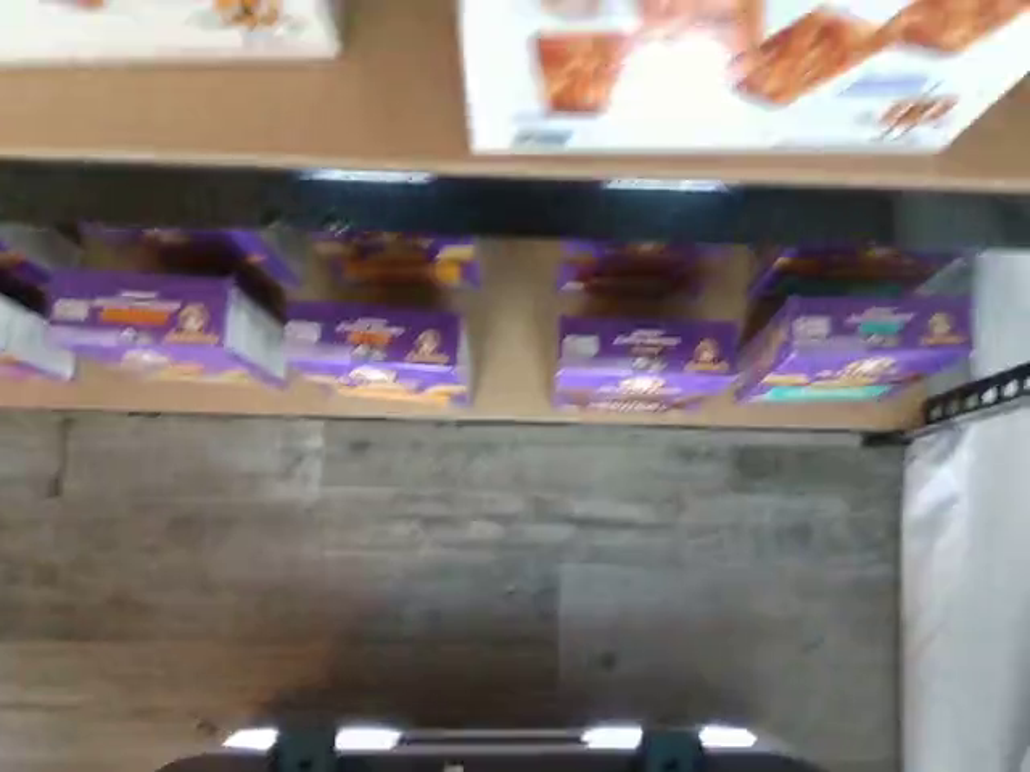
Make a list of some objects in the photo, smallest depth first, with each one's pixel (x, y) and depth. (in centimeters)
white food box: [543, 76], 24.6 cm
purple snack box: [605, 364], 74.6 cm
purple snack box: [813, 349], 74.8 cm
purple snack box: [351, 349], 75.0 cm
purple snack box: [153, 327], 75.3 cm
purple snack box: [845, 271], 84.4 cm
purple snack box: [650, 269], 86.9 cm
purple snack box: [362, 256], 87.1 cm
purple snack box: [277, 253], 87.5 cm
purple snack box: [31, 254], 87.6 cm

